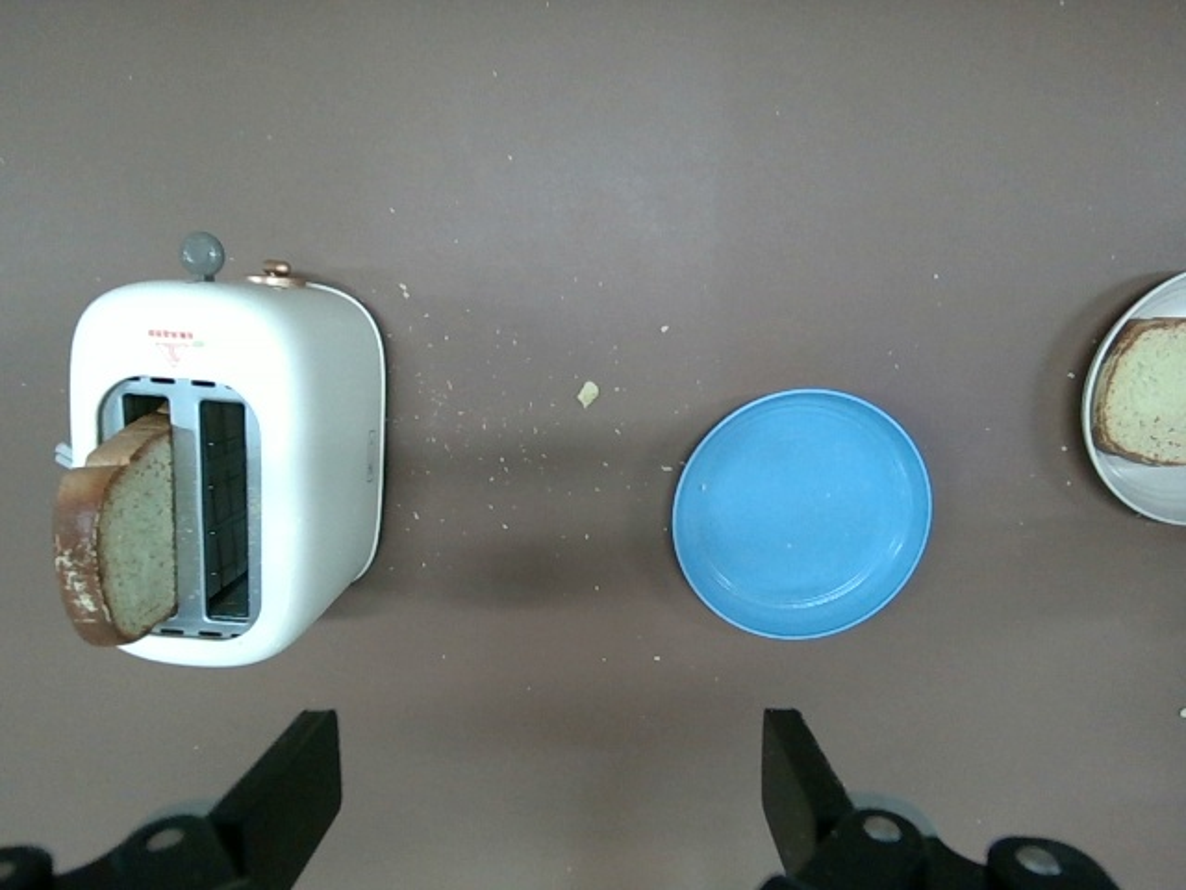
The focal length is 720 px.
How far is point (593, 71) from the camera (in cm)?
50.3
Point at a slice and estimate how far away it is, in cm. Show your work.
Pixel: (113, 514)
Edges: (111, 438), (119, 644)
Span in pixels = √((119 − 111)² + (644 − 438)²) = 206 px
Real span ≈ 10.4 cm
Depth = focal length × real span / span in pixels = 720 × 10.4 / 206 = 36.3 cm
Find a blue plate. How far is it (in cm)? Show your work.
Pixel: (801, 523)
Edges: (673, 514), (931, 514)
Span in pixels = 931 − 673 = 258 px
Real span ≈ 19.8 cm
Depth = focal length × real span / span in pixels = 720 × 19.8 / 258 = 55.3 cm
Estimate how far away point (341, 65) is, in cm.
50.1
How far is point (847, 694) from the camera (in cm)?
60.3
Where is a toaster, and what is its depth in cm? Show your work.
Pixel: (265, 366)
Edges: (216, 664), (229, 280)
Span in pixels = √((229 − 216)² + (664 − 280)²) = 384 px
Real span ≈ 22.0 cm
Depth = focal length × real span / span in pixels = 720 × 22.0 / 384 = 41.2 cm
